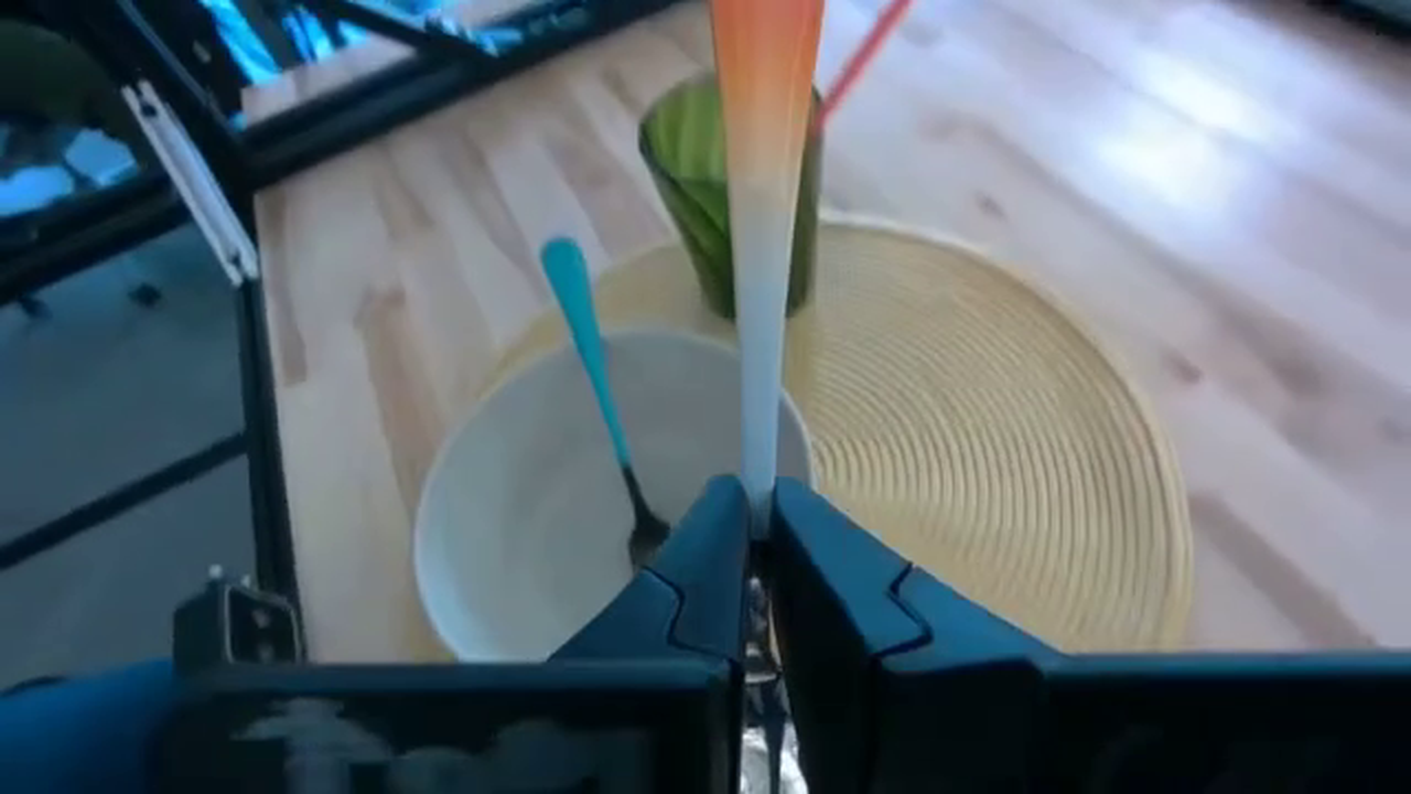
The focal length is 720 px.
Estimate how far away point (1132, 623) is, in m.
0.291
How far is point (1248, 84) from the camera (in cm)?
44.8
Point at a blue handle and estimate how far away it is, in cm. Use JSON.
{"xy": [565, 267], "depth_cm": 33.7}
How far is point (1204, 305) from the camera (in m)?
0.367
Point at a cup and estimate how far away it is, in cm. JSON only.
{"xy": [684, 124], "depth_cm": 35.5}
